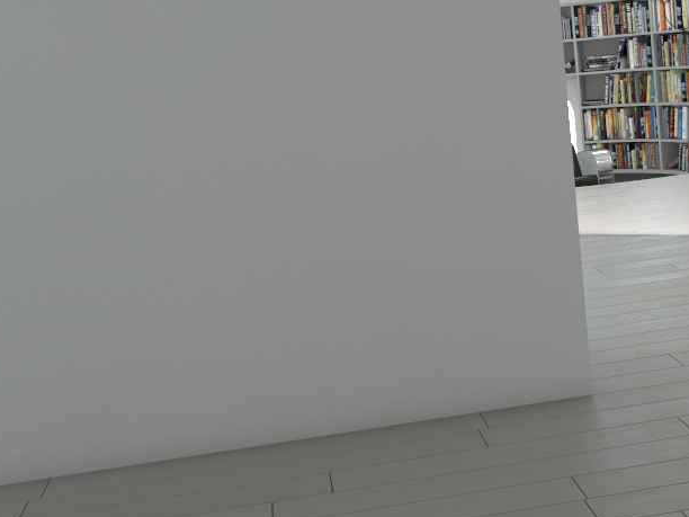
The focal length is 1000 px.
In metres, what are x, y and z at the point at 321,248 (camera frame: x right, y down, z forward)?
(-0.07, -0.03, 2.98)

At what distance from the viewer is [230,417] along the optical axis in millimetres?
3064

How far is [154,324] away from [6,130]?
0.70 m

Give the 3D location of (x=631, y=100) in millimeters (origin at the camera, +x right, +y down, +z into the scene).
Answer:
(3137, -1719, 10683)

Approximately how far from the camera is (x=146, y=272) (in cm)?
296

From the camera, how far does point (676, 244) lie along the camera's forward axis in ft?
16.2

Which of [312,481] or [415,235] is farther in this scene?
[415,235]

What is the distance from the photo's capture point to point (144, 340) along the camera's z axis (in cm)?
300

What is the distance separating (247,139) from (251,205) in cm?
20

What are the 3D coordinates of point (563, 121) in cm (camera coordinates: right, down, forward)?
(66, -41, 296)

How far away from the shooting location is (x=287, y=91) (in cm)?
288

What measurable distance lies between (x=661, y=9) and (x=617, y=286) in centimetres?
672

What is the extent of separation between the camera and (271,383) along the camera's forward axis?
306cm

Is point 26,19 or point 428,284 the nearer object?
point 26,19

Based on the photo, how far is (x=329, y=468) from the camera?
2.87 metres

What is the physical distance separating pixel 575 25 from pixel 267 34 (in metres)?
8.64

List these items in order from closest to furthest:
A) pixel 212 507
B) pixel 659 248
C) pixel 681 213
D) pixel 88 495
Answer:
pixel 212 507
pixel 88 495
pixel 659 248
pixel 681 213

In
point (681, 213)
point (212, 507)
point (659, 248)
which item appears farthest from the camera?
point (681, 213)

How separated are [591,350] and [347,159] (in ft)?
4.04

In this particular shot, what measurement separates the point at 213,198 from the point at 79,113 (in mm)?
447

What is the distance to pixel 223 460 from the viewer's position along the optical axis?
302cm

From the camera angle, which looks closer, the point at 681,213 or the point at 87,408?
the point at 87,408

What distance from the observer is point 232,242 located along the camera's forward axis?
296cm
